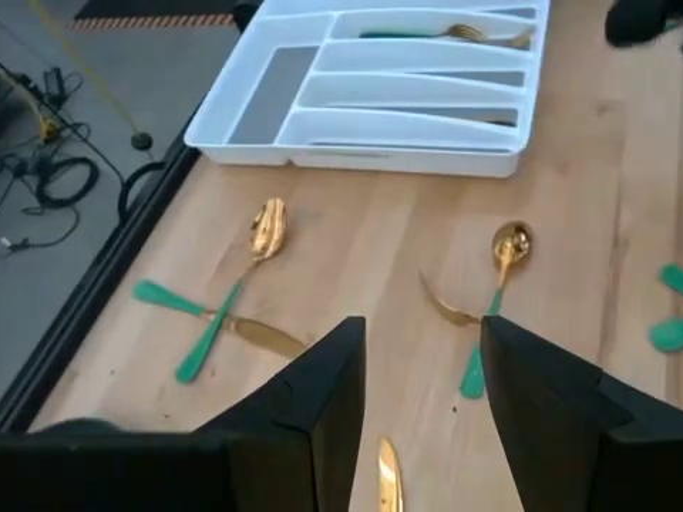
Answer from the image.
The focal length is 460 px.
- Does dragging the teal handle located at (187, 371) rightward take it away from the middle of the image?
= no
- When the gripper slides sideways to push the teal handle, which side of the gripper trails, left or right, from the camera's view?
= right
